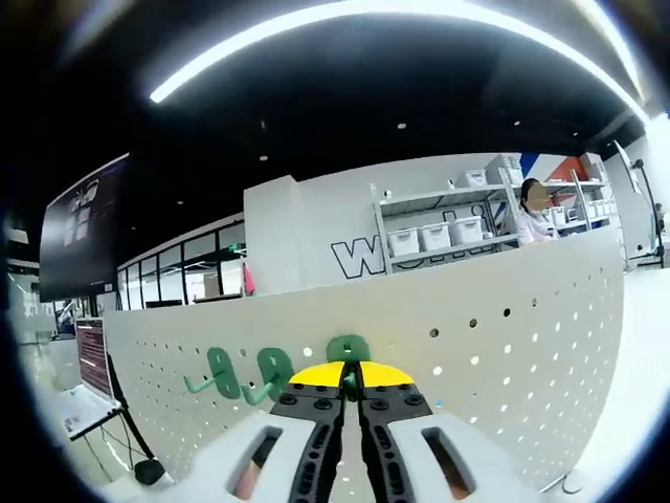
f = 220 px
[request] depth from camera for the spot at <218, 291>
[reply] 339 centimeters.
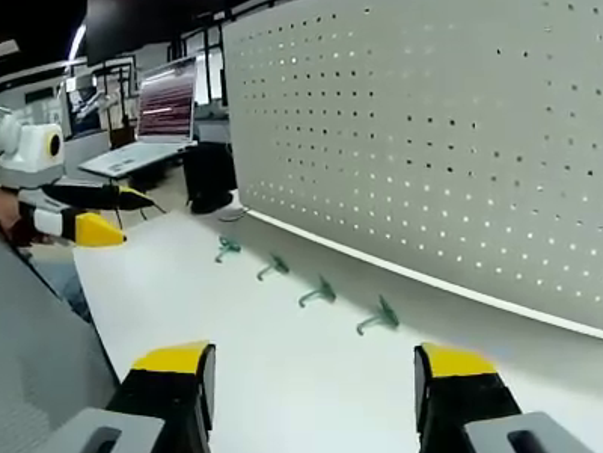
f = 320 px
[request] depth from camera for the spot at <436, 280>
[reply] 38 centimeters.
